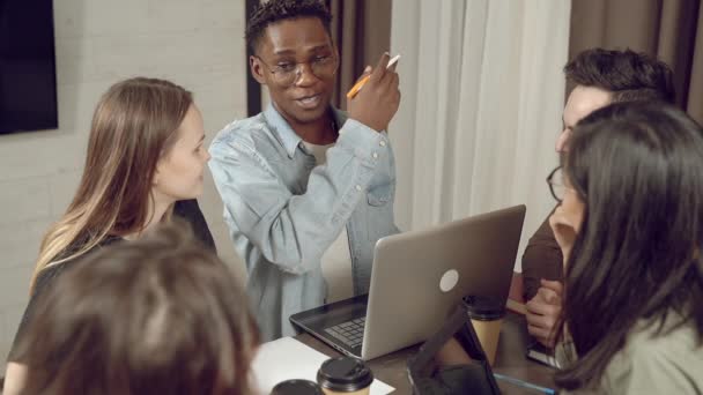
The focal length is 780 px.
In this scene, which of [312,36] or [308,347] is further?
[312,36]

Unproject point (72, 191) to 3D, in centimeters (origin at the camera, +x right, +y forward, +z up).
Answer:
(-94, 262, 2)

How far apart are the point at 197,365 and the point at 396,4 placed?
7.30 ft

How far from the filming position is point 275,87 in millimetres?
1831

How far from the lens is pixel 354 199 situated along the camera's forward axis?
1.65 m

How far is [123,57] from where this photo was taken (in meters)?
2.63

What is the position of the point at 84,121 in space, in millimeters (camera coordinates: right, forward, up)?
(-889, 2607, 253)

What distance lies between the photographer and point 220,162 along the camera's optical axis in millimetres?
1727

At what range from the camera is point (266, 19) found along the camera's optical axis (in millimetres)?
1821

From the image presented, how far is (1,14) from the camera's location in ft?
7.72

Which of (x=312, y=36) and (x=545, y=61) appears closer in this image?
(x=312, y=36)

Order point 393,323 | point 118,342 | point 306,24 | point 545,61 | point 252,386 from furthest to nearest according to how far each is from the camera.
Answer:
point 545,61 → point 306,24 → point 393,323 → point 252,386 → point 118,342

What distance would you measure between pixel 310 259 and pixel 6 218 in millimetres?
1338

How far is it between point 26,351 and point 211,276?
20 cm

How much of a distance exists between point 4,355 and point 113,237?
4.69 feet

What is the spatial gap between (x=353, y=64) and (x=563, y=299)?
1.74m

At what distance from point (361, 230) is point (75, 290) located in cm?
120

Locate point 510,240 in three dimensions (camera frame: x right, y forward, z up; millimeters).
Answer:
(311, 1531, -85)

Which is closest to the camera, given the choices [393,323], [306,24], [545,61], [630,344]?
[630,344]

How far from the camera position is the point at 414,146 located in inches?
112

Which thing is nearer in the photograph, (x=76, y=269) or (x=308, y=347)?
(x=76, y=269)

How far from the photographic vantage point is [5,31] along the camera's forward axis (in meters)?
2.37

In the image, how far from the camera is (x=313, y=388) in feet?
3.61
